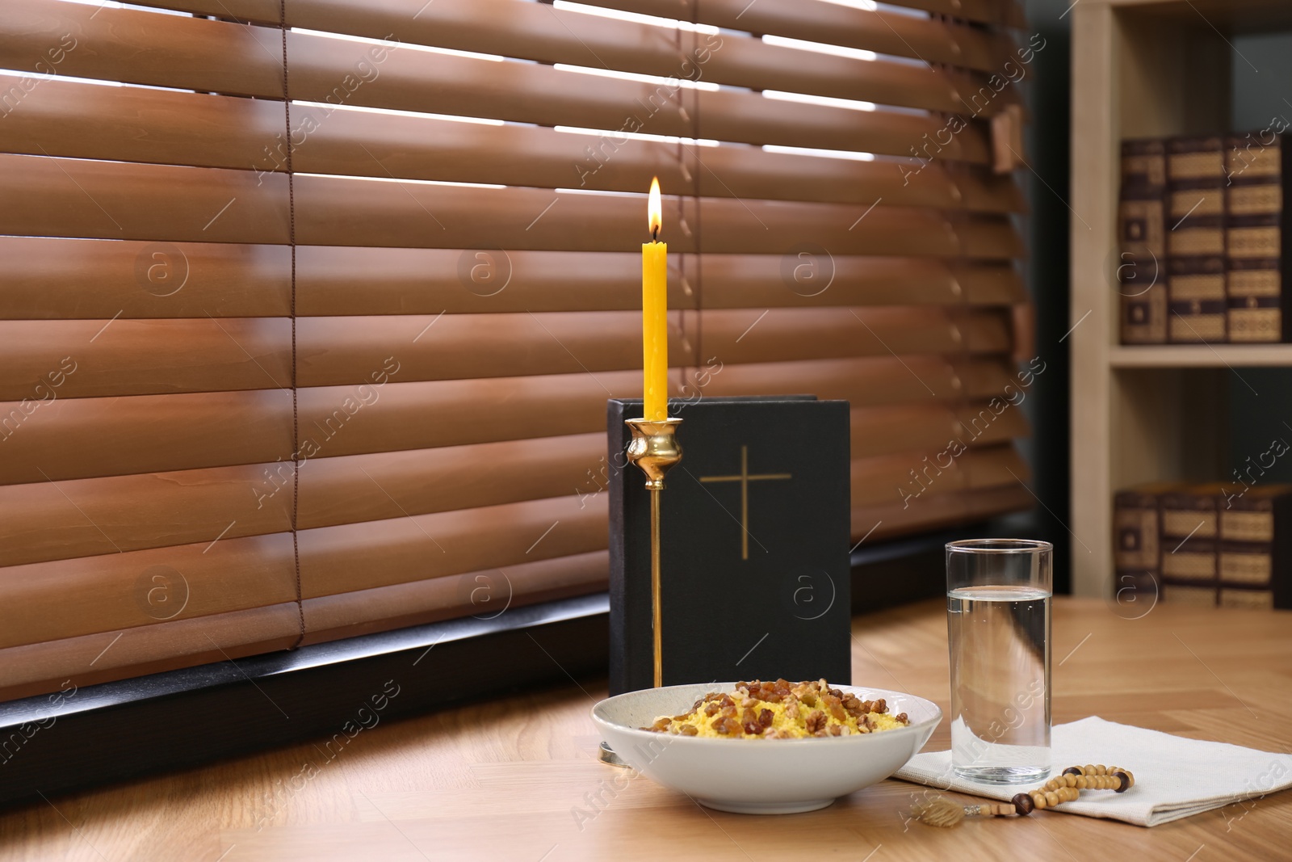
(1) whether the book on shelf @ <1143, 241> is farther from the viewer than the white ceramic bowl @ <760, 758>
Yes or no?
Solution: yes
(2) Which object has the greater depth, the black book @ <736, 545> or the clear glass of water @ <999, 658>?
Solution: the black book
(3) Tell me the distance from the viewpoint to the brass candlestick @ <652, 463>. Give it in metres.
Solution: 1.26 m
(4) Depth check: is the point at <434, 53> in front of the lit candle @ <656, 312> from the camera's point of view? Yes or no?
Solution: no
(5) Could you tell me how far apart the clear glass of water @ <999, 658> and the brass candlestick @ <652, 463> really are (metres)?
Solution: 0.26 m
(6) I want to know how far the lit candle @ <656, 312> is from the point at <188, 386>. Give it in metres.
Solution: 0.35 m
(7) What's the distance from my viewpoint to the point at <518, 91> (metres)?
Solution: 1.54 m
